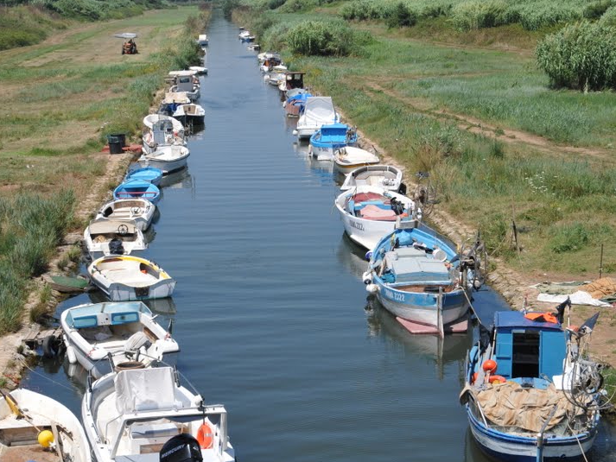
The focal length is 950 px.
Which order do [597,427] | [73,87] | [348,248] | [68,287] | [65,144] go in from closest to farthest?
[597,427] → [68,287] → [348,248] → [65,144] → [73,87]

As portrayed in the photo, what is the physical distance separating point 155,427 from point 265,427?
9.03 ft

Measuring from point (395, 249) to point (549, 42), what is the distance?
111 feet

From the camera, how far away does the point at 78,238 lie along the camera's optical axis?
29538 millimetres

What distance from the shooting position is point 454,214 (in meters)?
31.8

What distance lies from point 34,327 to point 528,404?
11.6m

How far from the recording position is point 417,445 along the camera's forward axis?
1716cm

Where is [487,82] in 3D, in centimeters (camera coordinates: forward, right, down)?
(6061, 1122, -929)

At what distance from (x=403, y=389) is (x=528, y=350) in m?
2.94

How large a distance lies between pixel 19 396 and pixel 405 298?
9.57m

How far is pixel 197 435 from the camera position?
1561 centimetres

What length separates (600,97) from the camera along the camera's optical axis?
50.7m

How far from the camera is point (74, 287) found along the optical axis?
2491 cm

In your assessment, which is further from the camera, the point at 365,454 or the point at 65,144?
the point at 65,144

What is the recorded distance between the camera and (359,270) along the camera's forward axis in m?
27.9

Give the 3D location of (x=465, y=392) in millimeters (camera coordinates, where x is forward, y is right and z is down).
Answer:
(16945, 2770, 2852)

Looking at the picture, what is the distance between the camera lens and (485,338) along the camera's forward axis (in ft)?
60.7

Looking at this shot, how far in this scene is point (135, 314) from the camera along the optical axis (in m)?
20.8

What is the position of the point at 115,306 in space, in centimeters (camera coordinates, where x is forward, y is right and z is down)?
(2106, -429, 167)

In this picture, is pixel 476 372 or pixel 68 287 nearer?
pixel 476 372

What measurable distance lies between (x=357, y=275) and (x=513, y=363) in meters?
9.84

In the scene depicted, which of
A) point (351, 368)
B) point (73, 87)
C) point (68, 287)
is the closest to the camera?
point (351, 368)

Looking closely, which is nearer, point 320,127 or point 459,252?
point 459,252
